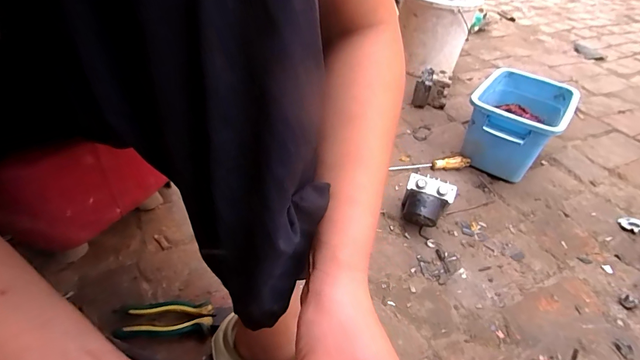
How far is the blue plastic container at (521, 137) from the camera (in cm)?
87.5
